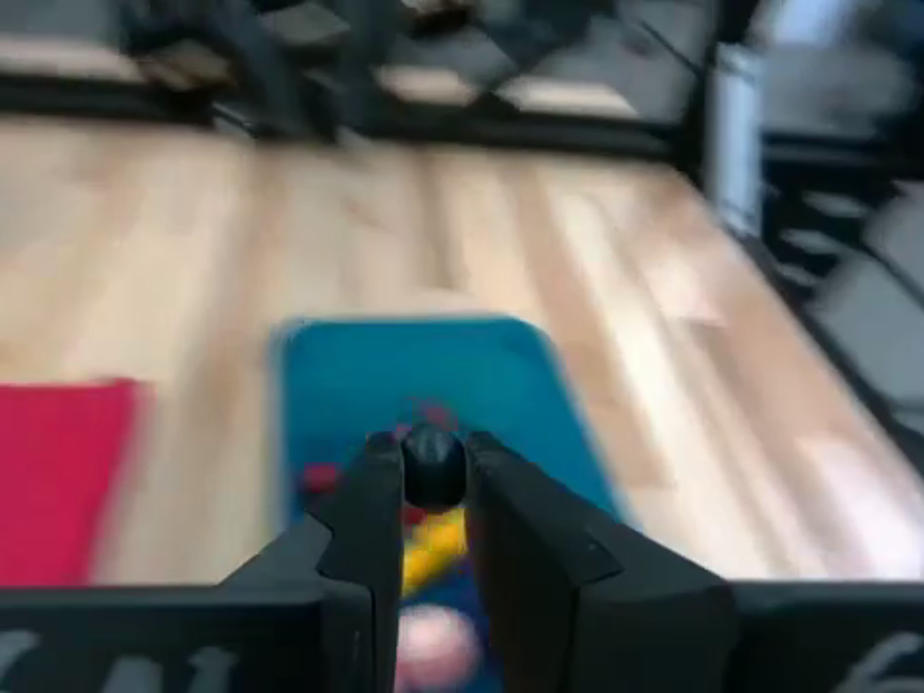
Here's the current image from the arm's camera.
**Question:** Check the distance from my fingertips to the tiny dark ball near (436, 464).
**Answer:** 0.6 centimetres

